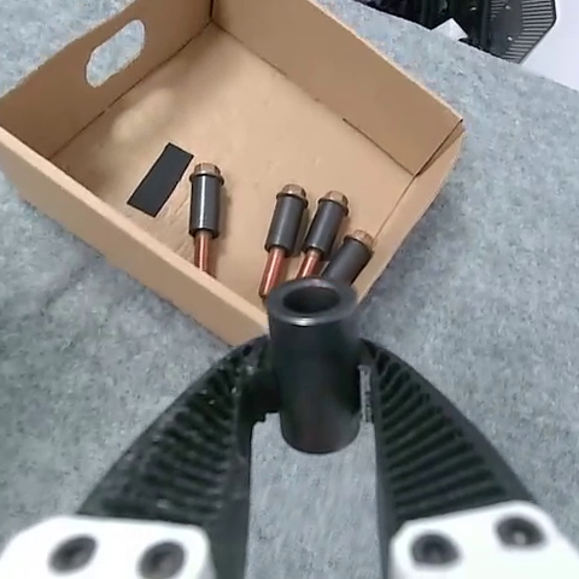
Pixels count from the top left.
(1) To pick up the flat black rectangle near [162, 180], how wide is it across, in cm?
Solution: The flat black rectangle near [162, 180]: about 1.9 cm.
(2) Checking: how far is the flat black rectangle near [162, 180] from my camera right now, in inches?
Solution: Approximately 13.0 in.
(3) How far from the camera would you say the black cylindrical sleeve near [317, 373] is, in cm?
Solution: Estimated at 12.0 cm.
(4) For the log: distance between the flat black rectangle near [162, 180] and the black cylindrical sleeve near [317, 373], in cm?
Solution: roughly 24.8 cm
